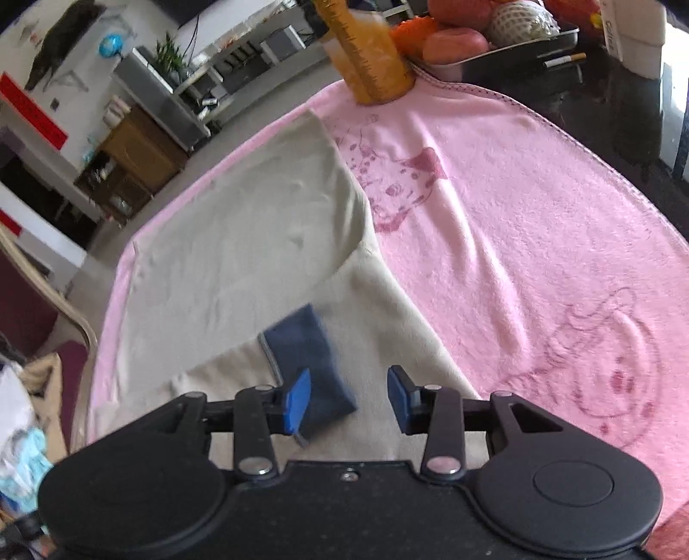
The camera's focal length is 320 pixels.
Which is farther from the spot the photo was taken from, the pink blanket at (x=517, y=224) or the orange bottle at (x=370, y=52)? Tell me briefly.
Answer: I think the orange bottle.
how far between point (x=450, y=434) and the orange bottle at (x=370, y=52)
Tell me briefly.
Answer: They're about 15.5 inches apart.
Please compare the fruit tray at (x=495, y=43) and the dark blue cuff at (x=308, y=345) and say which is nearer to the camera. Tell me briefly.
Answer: The dark blue cuff, by the look of it.
